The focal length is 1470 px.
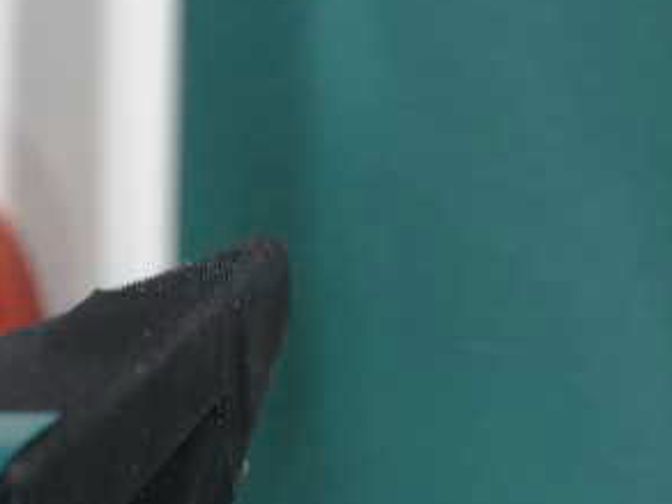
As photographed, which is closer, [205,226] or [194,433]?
[194,433]

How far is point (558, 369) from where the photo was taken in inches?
9.45

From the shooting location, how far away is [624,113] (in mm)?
245

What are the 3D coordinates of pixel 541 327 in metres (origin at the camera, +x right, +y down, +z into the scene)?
(0.034, 0.013, 0.241)

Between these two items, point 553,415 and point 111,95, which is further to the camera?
point 111,95

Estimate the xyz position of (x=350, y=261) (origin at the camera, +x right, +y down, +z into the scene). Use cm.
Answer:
(0.3, 0.2, 24.9)

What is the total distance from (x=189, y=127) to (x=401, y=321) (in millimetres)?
51

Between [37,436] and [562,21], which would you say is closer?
[37,436]

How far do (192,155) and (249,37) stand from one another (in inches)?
0.91

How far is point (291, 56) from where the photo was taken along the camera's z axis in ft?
0.84

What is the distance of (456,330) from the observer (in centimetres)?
24.4

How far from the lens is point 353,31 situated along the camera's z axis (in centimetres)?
25.6

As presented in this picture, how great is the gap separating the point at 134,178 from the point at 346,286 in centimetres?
4.2

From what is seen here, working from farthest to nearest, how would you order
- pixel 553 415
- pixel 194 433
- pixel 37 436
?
1. pixel 553 415
2. pixel 194 433
3. pixel 37 436

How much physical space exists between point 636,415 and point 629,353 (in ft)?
0.03

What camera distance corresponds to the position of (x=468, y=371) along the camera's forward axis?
0.24 meters

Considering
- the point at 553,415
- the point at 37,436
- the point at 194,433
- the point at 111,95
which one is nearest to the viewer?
the point at 37,436

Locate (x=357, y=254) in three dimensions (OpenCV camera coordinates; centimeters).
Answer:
(0.4, 0.0, 24.9)

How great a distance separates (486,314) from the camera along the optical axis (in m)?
0.24

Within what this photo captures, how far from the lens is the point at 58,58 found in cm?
26.4

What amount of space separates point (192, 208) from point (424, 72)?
47mm

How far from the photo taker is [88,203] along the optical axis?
0.26 meters

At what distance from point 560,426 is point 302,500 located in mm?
44
